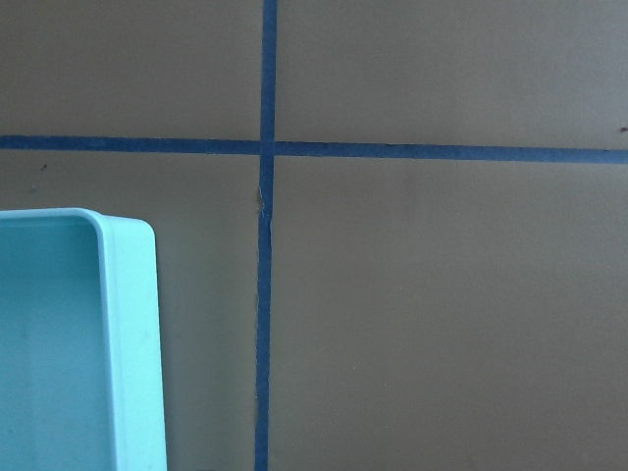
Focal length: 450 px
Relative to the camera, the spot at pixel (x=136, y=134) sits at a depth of 33.0cm.
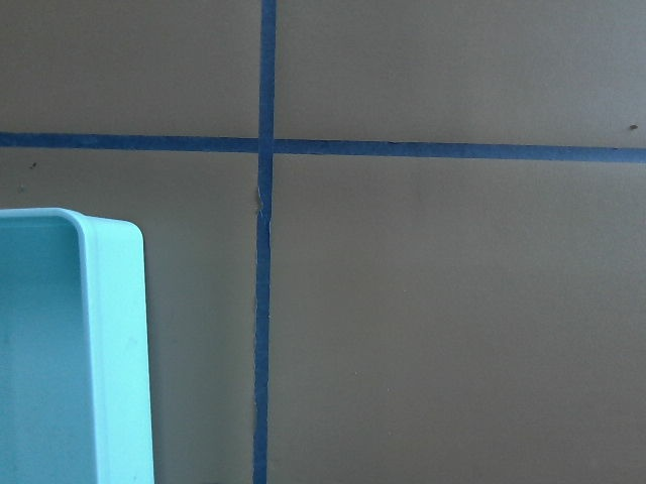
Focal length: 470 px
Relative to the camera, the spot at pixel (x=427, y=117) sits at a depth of 33.0cm.
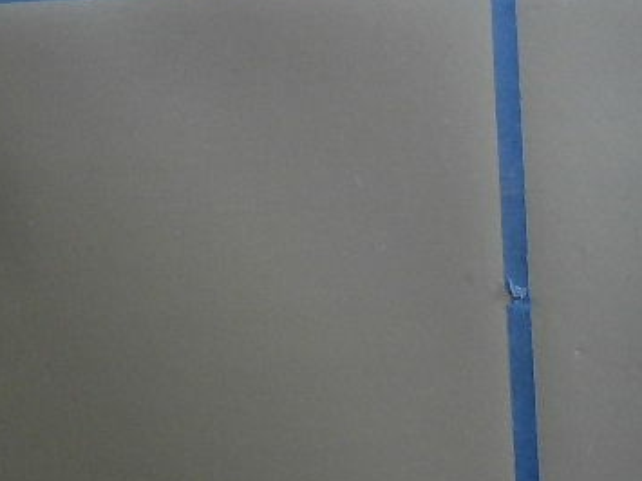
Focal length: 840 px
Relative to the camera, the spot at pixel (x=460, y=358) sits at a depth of 34.0cm.
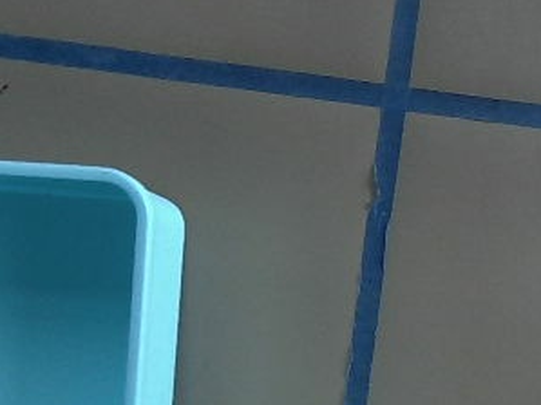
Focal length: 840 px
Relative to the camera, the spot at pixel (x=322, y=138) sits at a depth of 35.3cm.
